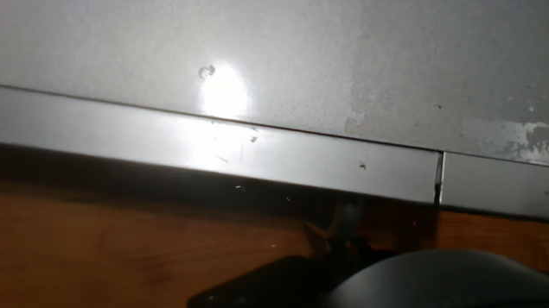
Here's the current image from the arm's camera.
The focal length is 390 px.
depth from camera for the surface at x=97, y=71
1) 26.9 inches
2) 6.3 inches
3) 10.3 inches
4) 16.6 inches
2) 6.3 inches
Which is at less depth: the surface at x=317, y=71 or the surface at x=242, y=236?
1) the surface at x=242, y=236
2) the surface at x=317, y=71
2) the surface at x=317, y=71
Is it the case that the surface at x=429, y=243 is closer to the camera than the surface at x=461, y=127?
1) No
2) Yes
1) No
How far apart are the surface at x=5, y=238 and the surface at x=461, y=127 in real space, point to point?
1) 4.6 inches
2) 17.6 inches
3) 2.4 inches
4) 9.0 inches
2) 17.6 inches
